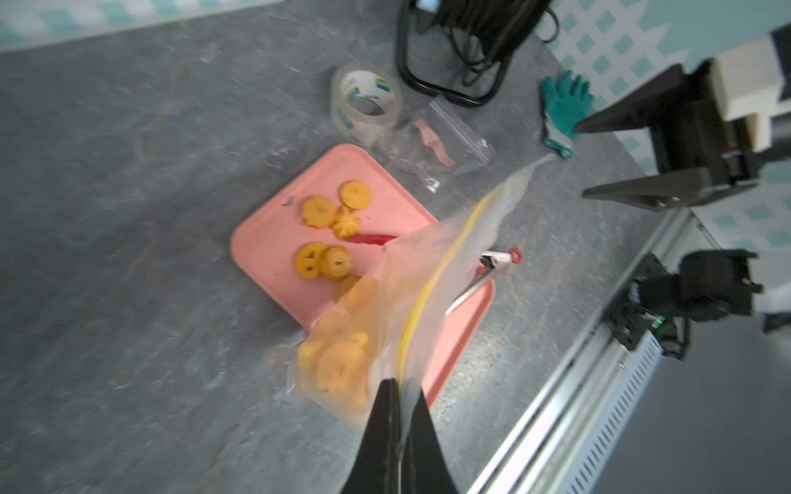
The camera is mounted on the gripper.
Input: To grasp the tape roll seen at (363, 88), what opening width is needed?
A. 5.7 in
B. 1.9 in
C. 3.9 in
D. 2.7 in
Output: C
Input: Does the pink tray seen at (267, 239) or the tape roll seen at (363, 88) sit farther from the camera?
A. the pink tray
B. the tape roll
Output: B
